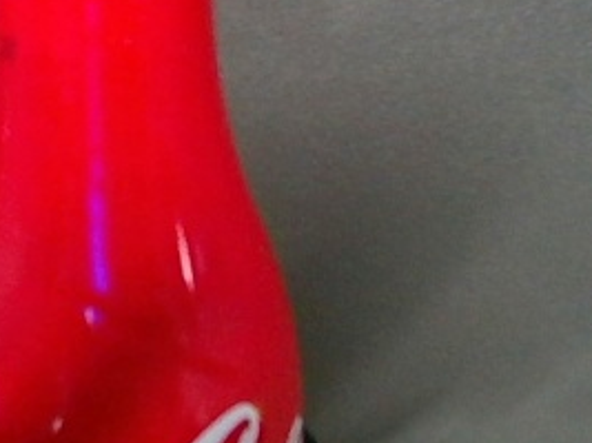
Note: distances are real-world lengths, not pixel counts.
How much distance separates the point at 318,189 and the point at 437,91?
0.025 metres

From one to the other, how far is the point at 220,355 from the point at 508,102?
6.9 centimetres

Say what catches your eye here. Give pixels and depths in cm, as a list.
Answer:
- coke bottle [109, 346]: 9.8 cm

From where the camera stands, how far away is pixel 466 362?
0.159m

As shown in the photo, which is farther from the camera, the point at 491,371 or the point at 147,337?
the point at 491,371

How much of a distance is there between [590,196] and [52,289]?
0.096 meters

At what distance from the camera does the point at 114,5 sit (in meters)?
0.091

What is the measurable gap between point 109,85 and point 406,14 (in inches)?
2.36

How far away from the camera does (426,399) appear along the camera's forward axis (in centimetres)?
16.1

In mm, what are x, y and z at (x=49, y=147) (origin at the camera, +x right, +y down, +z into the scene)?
(-28, -8, 94)

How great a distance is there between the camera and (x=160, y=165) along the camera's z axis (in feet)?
0.318

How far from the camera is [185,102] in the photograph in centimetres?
9.8

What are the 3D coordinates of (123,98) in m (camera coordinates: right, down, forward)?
(-0.019, -0.014, 0.094)

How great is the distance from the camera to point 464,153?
0.146 m

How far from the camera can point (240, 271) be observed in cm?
10.5

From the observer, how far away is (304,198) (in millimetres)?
143

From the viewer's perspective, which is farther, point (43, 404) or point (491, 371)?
point (491, 371)
